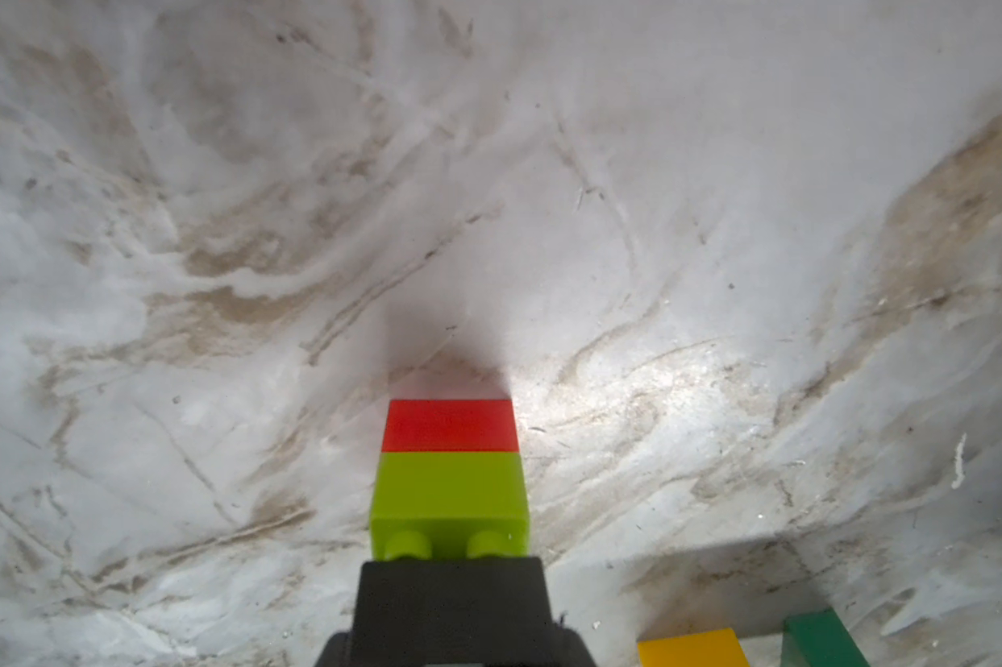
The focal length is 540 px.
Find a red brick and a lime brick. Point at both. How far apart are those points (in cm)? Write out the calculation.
Red brick: pixel (451, 424), depth ≈ 13.1 cm
Lime brick: pixel (451, 500), depth ≈ 10.9 cm
Offset across the image ≈ 1.2 cm
Depth offset = 13.1 - 10.9 = 2.2 cm
Distance = √(offset across the image² + depth offset²) = √(1.2² + 2.2²) = 2.5 cm
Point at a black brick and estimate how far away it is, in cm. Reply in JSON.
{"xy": [451, 605], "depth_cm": 9.1}
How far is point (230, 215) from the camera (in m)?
0.12
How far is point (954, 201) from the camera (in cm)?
11.6
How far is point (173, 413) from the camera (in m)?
0.14
